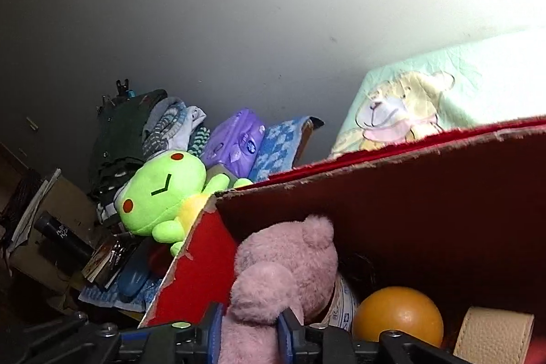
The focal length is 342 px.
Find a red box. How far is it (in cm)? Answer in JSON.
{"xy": [431, 168], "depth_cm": 13.8}
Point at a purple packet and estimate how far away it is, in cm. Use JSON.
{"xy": [232, 143], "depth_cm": 54.1}
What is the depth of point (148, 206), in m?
0.425
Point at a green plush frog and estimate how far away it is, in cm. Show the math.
Location: (162, 195)
Endpoints: (138, 235), (197, 157)
Size in the image = √((197 − 138)² + (235 − 157)²) = 98 px
True size ≈ 13.2 cm
Distance = focal length × true size / size in the image = 342 × 13.2 / 98 = 46.1 cm
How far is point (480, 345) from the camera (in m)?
0.146
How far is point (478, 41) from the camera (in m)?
0.358
